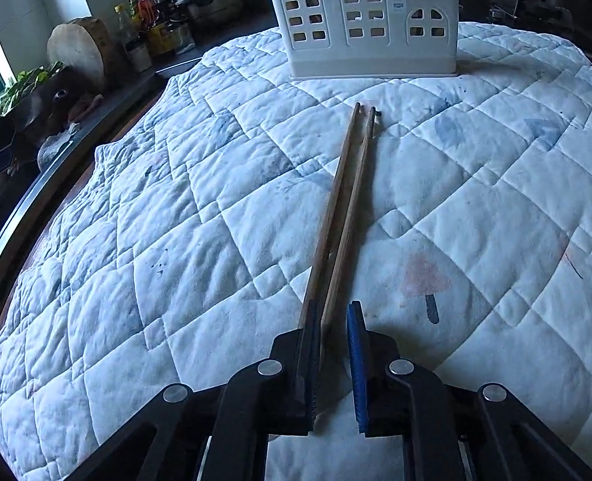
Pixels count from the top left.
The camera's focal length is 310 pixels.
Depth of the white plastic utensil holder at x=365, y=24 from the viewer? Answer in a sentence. The distance between the lens and the white plastic utensil holder at x=365, y=24 is 9.4 in.
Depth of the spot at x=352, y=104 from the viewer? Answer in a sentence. The distance between the lens and the spot at x=352, y=104 is 10.0 in.
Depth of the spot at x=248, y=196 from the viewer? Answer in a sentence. The distance between the lens and the spot at x=248, y=196 is 8.1 in.
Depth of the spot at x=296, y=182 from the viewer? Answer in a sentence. The distance between the lens and the spot at x=296, y=182 is 8.0 in.
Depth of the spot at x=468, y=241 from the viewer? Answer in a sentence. The distance between the lens and the spot at x=468, y=241 is 5.7 in.
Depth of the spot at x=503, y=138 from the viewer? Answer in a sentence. The distance between the lens and the spot at x=503, y=138 is 7.3 in.
